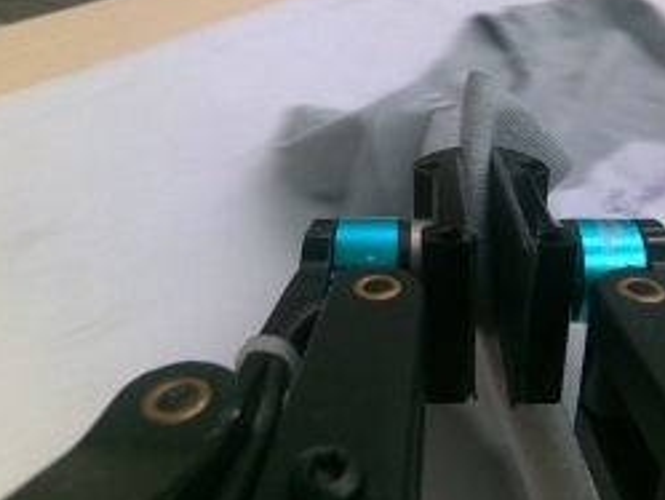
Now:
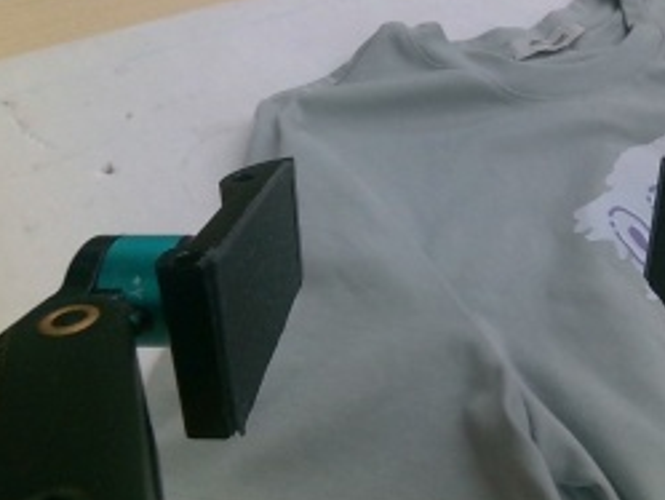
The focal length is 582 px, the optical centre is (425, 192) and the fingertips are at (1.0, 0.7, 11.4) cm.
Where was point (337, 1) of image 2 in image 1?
[184, 65]
